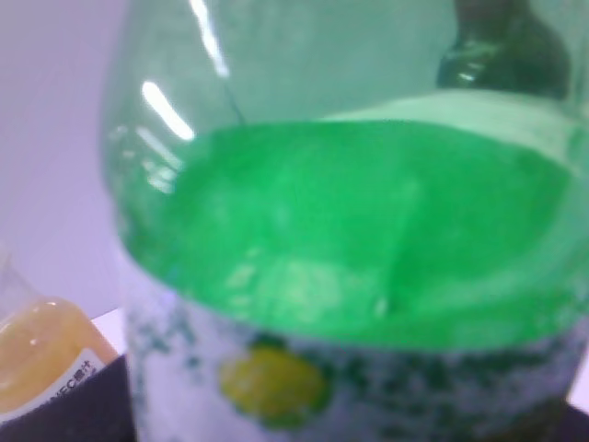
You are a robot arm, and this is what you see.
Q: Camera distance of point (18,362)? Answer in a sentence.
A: The distance between the lens and point (18,362) is 18.5 cm.
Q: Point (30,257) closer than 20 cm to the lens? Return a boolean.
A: False
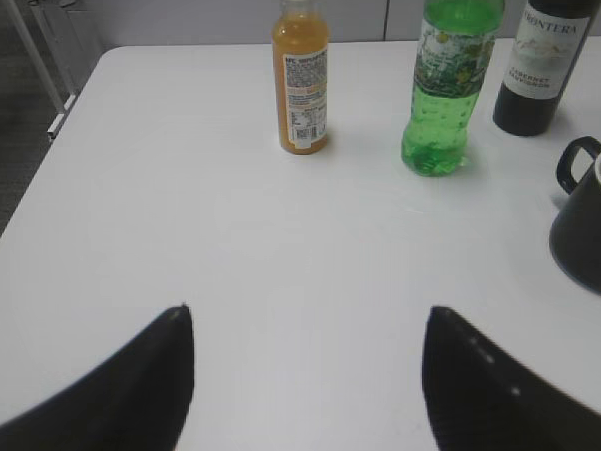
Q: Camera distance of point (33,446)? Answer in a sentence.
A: The distance between the lens and point (33,446) is 6.4 cm.
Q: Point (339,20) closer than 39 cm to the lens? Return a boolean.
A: False
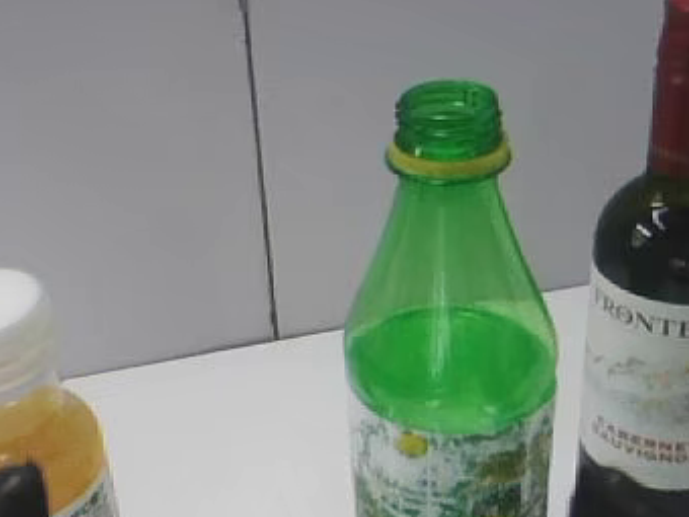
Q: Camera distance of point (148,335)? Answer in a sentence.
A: The distance between the lens and point (148,335) is 55.3 cm.
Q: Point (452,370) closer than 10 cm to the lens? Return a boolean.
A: False
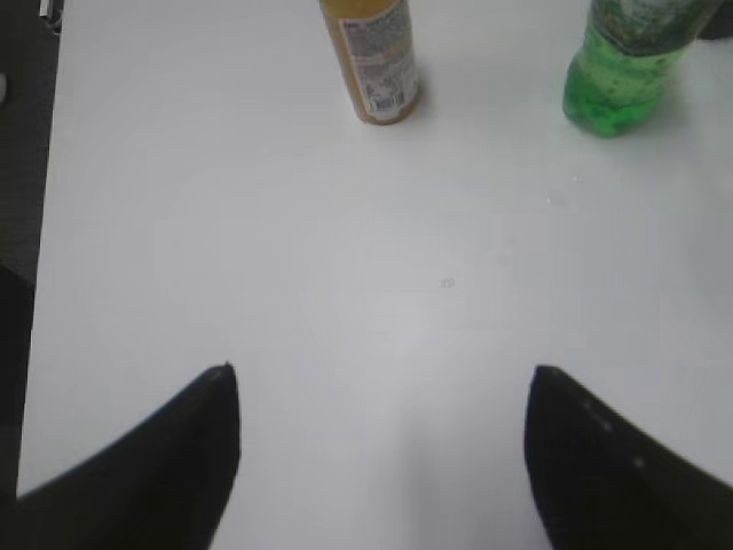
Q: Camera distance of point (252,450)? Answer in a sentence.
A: The distance between the lens and point (252,450) is 36.6 cm.
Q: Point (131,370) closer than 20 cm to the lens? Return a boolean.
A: False
